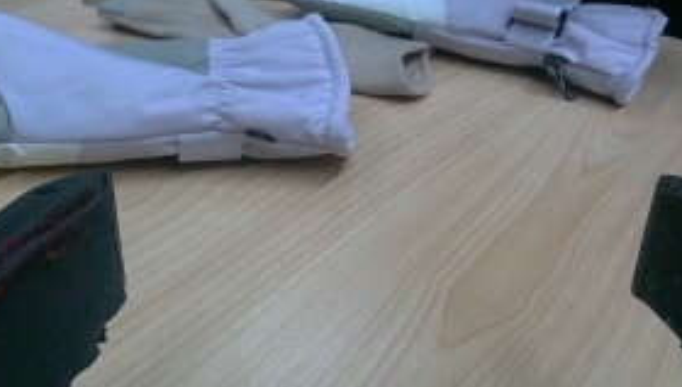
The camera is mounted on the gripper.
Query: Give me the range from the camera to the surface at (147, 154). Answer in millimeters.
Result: 221 millimeters
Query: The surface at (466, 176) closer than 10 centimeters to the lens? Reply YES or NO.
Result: NO
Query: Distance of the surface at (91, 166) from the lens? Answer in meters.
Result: 0.229 meters
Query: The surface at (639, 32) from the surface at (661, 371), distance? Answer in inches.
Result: 8.3 inches
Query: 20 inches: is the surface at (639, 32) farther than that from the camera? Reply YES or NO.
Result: NO
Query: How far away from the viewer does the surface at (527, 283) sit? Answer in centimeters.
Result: 18.5 centimeters
